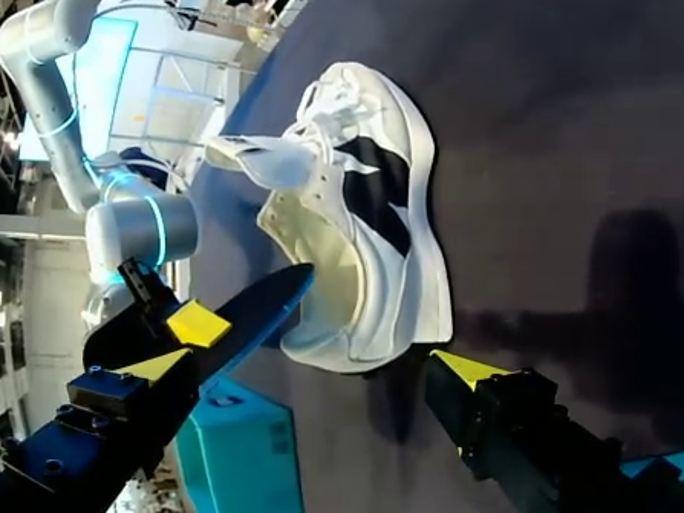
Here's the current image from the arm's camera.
(1) Which is nearest the camera out of the point at (147, 129) and the point at (75, 225)?
Solution: point at (147, 129)
(2) Give me the range from the camera to the point at (364, 398). Give it in meters. Number only.
Solution: 0.32
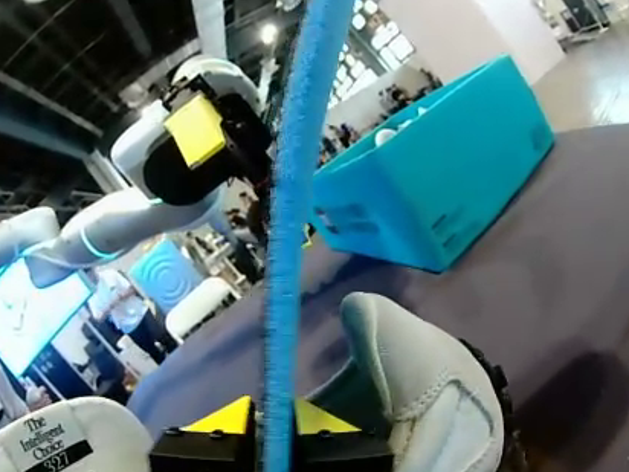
(3) Which is nearest the camera out of the point at (52, 381) and the point at (133, 352)?
Solution: point at (52, 381)
(4) Give me the range from the camera to the point at (435, 269). Give it in meters. Number only.
Solution: 0.31
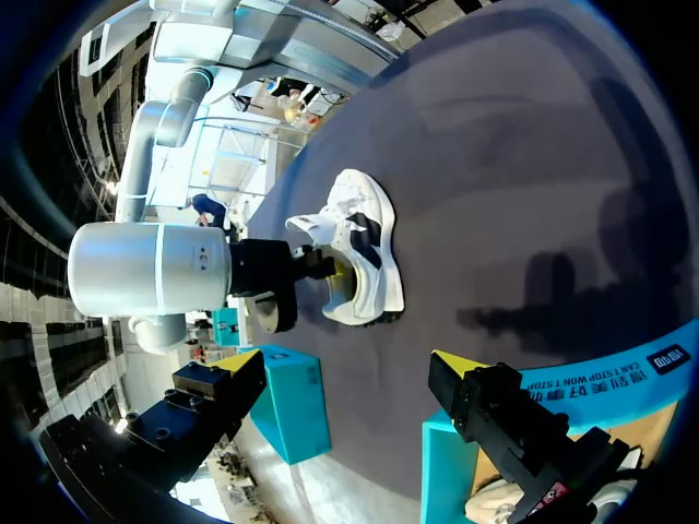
(5) Which is nearest the camera out of the point at (315, 309) and the point at (445, 157)?
Solution: point at (445, 157)
(6) Give me the range from the camera to the point at (161, 188). Give it in meters. Number only.
Solution: 1.48
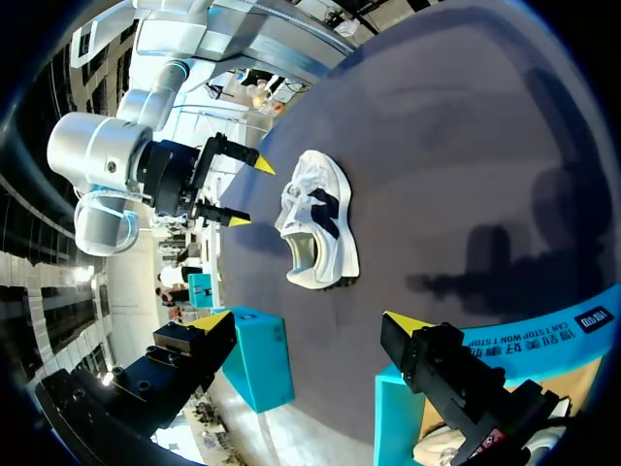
(7) Which is nearest the camera out of the point at (273, 96) and the point at (250, 156)?
Solution: point at (250, 156)
(8) Give me the range from the camera to the point at (253, 373). Give it in meters. Number only.
Solution: 0.46
